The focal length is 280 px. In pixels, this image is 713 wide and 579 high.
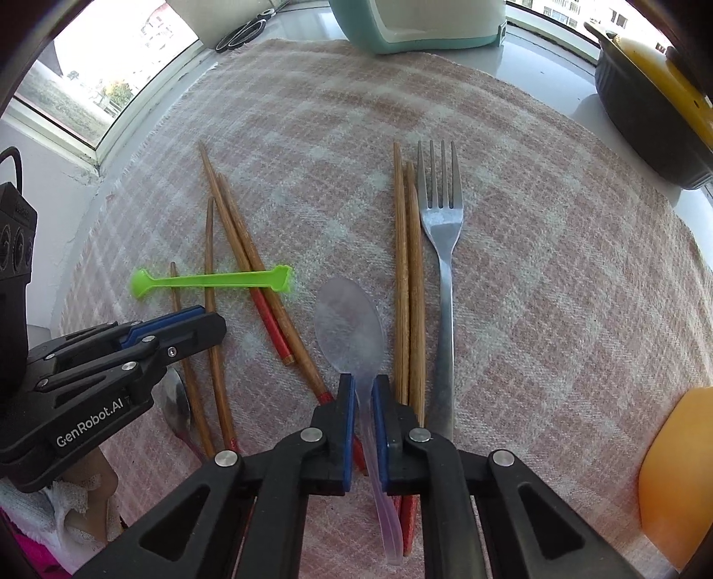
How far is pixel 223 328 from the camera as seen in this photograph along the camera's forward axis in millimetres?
143

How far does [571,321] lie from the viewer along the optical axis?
11.2 cm

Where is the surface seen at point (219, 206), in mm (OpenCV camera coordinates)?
(-97, -72, 164)

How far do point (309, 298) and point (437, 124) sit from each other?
0.448ft

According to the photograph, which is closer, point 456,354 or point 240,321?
point 456,354

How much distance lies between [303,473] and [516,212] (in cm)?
15.4

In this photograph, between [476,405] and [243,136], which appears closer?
[476,405]

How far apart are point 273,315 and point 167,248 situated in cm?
12.2

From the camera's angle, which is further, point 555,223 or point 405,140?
point 405,140

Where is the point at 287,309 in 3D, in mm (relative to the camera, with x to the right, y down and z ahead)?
(-39, 0, 144)

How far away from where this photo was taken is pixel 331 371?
0.135m

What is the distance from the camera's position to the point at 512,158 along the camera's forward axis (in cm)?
13.0

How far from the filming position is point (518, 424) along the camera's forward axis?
11.1 centimetres

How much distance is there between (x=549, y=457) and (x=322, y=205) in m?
0.190

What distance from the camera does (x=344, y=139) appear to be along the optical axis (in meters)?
0.154

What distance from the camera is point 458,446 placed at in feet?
0.382

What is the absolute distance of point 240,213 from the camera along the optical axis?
0.162m
